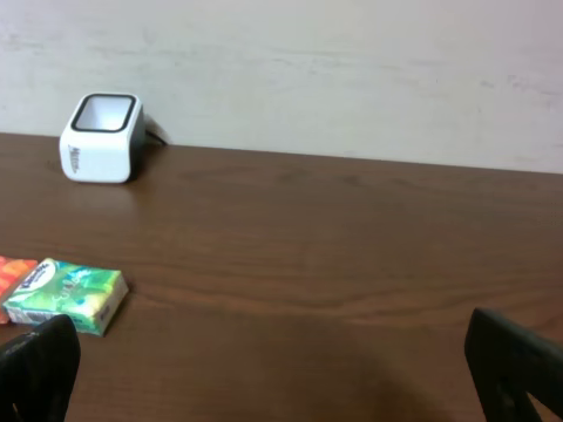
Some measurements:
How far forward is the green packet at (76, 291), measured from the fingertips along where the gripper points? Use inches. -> about 6.4 inches
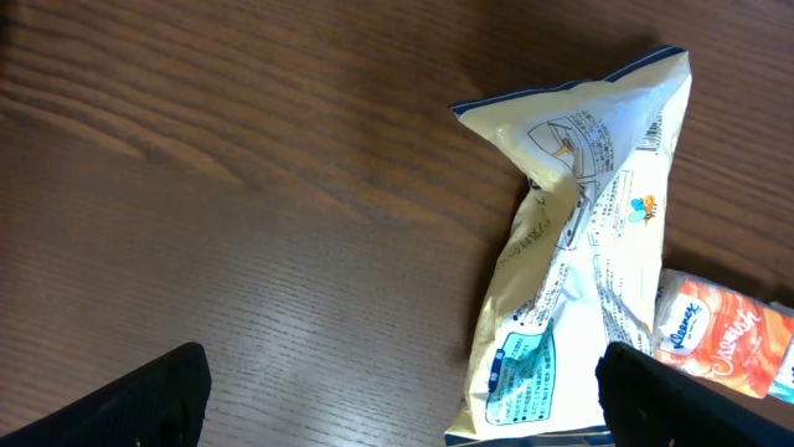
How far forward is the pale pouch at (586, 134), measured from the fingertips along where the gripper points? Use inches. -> about 3.8 inches
